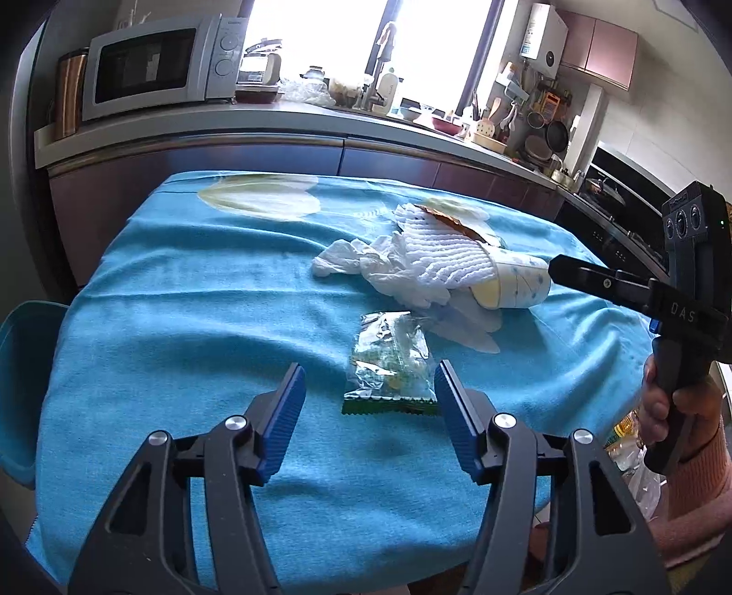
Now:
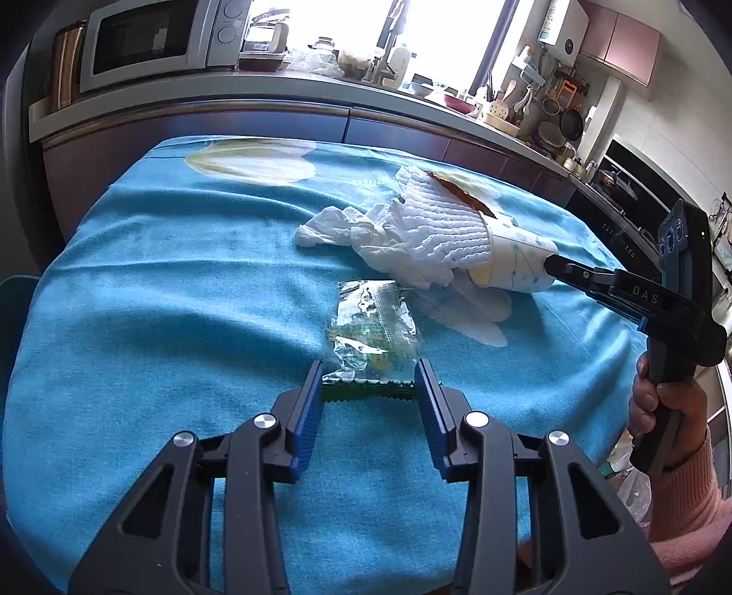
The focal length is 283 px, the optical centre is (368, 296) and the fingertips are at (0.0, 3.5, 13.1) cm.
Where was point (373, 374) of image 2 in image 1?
[387, 392]
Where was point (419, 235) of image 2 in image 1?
[422, 265]
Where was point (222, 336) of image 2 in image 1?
[261, 354]
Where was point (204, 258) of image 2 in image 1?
[234, 288]
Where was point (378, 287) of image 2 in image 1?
[394, 318]
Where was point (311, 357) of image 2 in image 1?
[337, 368]
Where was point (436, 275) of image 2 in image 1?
[435, 296]
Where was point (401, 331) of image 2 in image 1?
[414, 355]
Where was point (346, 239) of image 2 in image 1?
[356, 268]
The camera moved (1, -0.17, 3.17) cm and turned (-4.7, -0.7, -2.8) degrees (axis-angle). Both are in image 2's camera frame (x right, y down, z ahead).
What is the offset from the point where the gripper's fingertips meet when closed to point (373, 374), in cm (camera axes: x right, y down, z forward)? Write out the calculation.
Same point in image 1: (387, 392)
Lens distortion: too large to triangulate
Depth ≈ 12.8 cm
Right of the camera = (x − centre x) × depth ÷ focal length = (373 − 368) × 12.8 ÷ 283 = 0.2 cm
Down from the camera = (y − centre y) × depth ÷ focal length = (374 − 296) × 12.8 ÷ 283 = 3.5 cm
Offset = (right, down, depth) − fingertips = (0.2, 3.5, 12.8) − (0.0, 3.5, 13.1) = (0.2, 0.0, -0.3) cm
Between the fingers? yes
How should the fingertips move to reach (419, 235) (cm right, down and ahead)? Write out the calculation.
Same point in image 1: (422, 265)
Lens distortion: small
Without the rotation = (422, 265) rotated by (4.7, 0.7, 2.8) degrees = (428, 244)
Shift in x = 428 − 419 = 9 px, too small to triangulate
Depth ≈ 17.8 cm
Right of the camera = (x − centre x) × depth ÷ focal length = (419 − 368) × 17.8 ÷ 283 = 3.2 cm
Down from the camera = (y − centre y) × depth ÷ focal length = (235 − 296) × 17.8 ÷ 283 = -3.8 cm
Offset = (right, down, depth) − fingertips = (3.2, -3.8, 17.8) − (0.0, 3.5, 13.1) = (3.2, -7.3, 4.7) cm
Between the fingers? no
